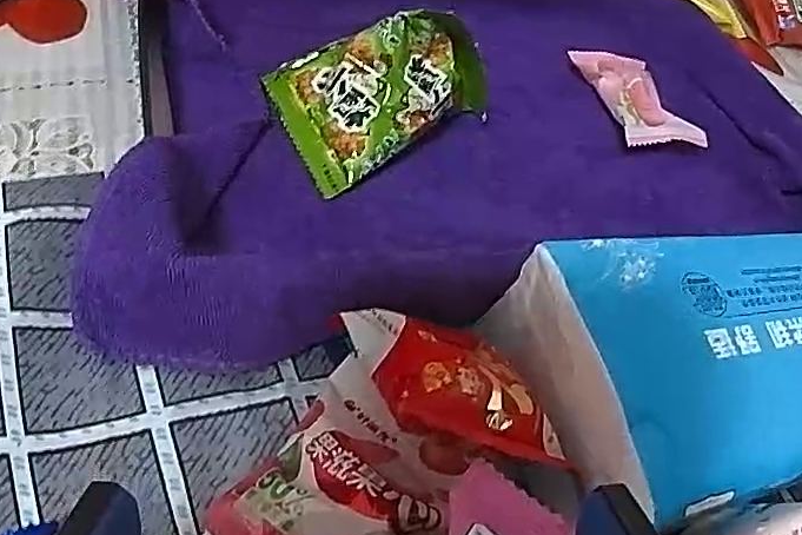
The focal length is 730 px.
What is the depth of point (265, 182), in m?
0.263
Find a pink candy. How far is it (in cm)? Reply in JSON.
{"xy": [636, 94], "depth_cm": 31.9}
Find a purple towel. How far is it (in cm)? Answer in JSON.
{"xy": [488, 193], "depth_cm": 28.5}
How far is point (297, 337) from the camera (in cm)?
21.4
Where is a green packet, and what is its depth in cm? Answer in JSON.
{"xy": [371, 94], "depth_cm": 26.5}
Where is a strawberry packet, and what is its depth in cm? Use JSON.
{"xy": [333, 514], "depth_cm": 17.6}
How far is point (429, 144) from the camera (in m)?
0.296
